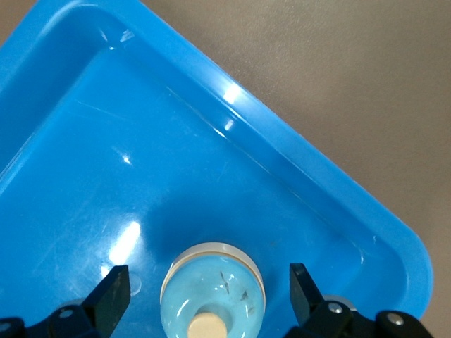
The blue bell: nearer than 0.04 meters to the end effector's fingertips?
yes
